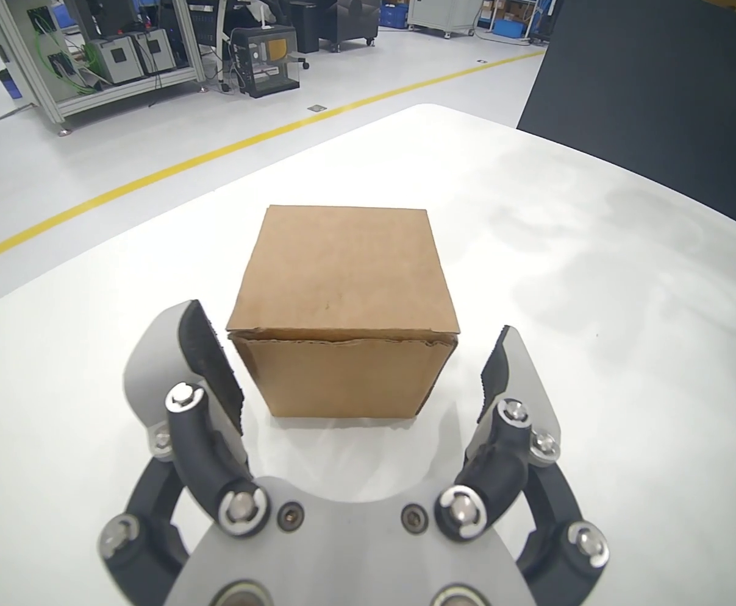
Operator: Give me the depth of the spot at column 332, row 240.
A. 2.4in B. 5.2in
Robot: B.
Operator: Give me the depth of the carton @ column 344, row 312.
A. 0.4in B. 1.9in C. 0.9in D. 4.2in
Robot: D.
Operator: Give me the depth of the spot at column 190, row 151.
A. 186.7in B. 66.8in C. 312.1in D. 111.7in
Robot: B.
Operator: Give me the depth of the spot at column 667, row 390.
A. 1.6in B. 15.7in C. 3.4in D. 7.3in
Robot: D.
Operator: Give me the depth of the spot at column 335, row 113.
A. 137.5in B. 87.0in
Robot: B.
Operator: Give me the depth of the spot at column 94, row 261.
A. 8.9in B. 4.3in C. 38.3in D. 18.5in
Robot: A.
